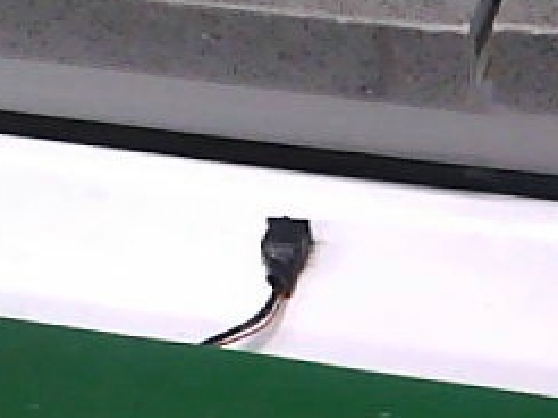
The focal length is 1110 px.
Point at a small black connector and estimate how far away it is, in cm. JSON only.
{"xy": [286, 244], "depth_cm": 50.4}
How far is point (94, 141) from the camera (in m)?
0.592
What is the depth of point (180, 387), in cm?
38.3
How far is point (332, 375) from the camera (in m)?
0.380
